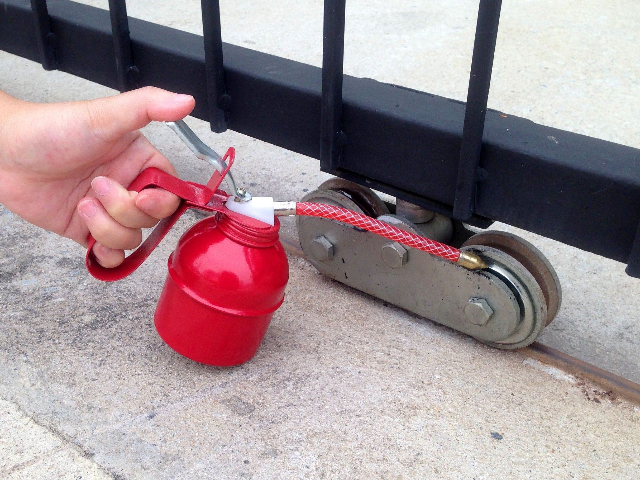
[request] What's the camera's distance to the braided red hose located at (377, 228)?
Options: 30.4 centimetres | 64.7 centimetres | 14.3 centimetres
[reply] 64.7 centimetres
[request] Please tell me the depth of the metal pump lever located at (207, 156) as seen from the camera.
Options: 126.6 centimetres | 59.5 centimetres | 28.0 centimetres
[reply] 59.5 centimetres
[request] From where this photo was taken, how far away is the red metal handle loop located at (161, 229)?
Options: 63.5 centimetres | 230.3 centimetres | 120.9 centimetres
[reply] 63.5 centimetres
